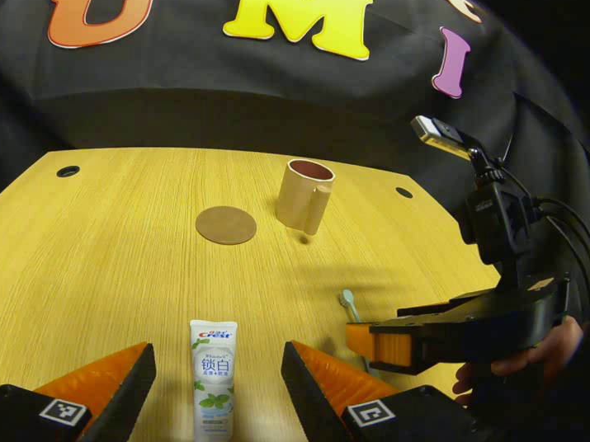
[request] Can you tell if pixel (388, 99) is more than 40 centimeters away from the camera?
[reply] yep
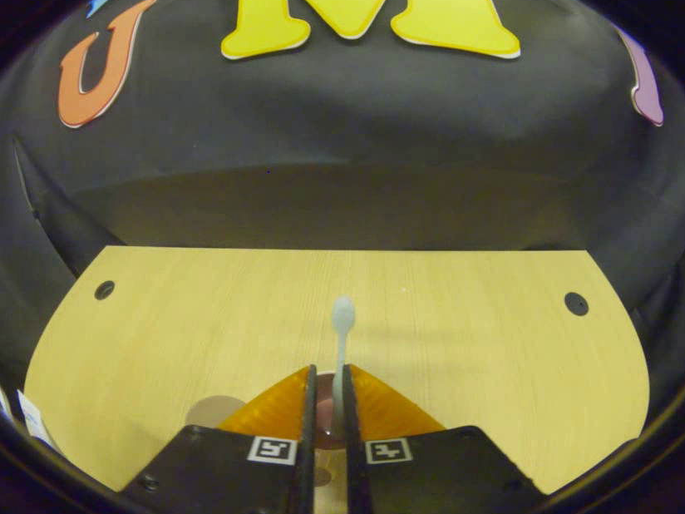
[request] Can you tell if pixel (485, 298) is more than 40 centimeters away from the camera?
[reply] nope
